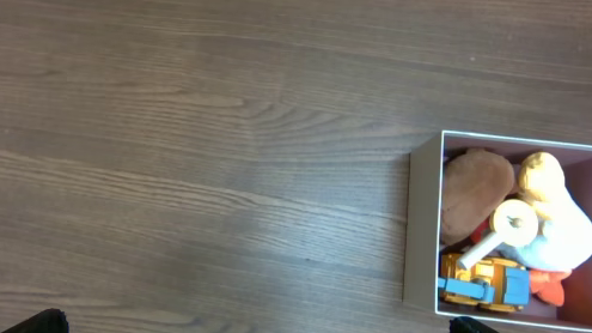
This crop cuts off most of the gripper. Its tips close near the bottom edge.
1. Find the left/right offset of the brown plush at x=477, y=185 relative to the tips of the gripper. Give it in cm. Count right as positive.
23.7
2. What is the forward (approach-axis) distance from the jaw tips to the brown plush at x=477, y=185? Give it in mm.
311
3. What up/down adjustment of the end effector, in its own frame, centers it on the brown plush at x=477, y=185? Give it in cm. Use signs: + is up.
-10.5
